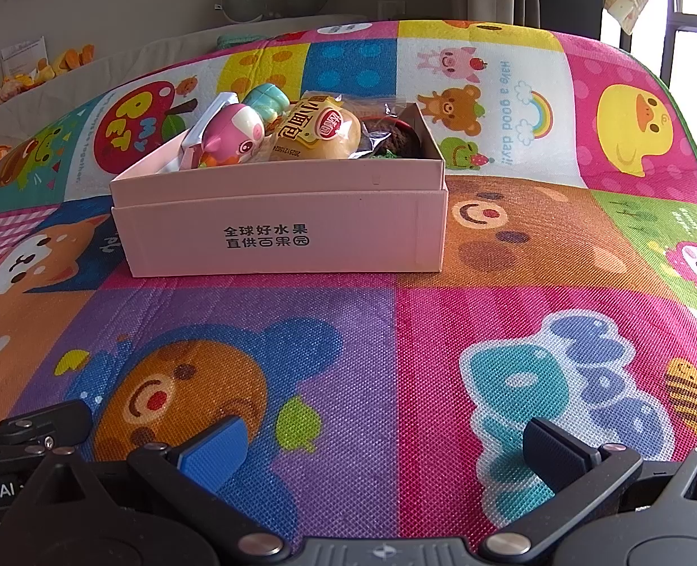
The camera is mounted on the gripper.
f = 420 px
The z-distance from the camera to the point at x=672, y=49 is 74.8 inches.
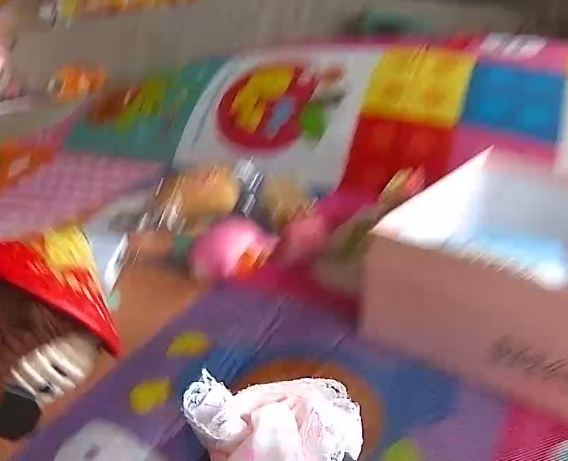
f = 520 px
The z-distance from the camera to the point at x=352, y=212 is 17.7 inches.
